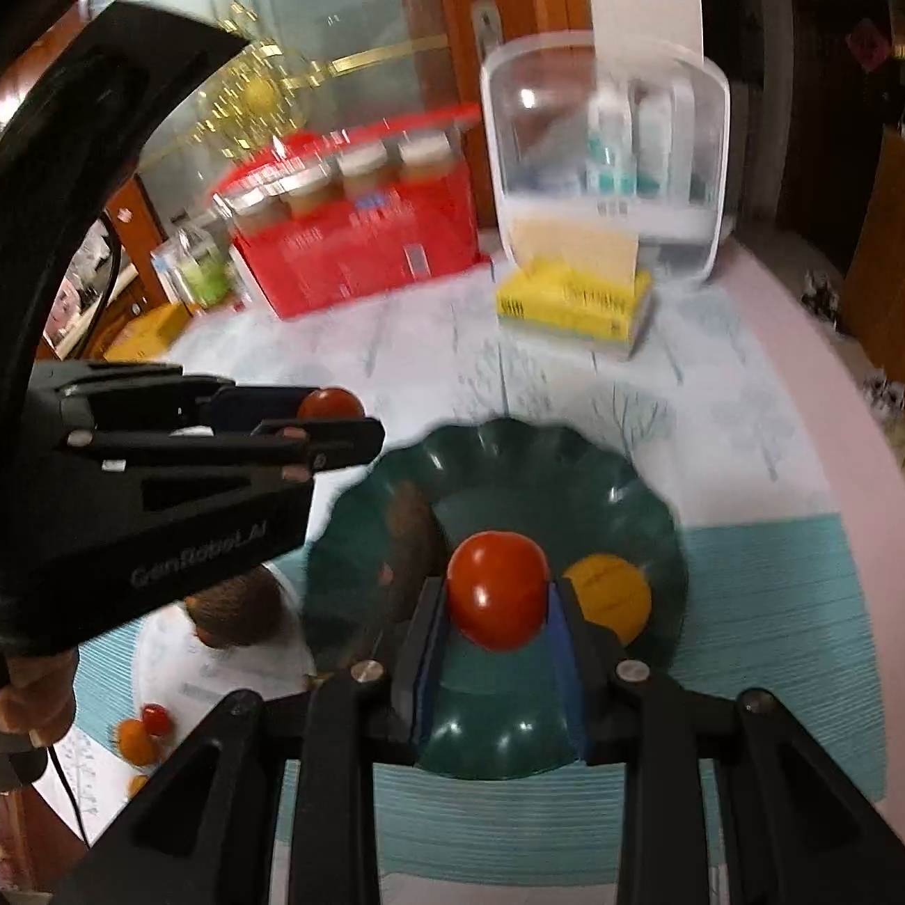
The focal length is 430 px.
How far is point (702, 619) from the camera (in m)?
0.232
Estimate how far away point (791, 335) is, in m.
0.372
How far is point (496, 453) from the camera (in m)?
0.303
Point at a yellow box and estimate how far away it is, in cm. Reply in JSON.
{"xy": [555, 296], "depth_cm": 35.0}
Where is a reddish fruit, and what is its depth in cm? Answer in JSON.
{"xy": [497, 576], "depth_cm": 10.9}
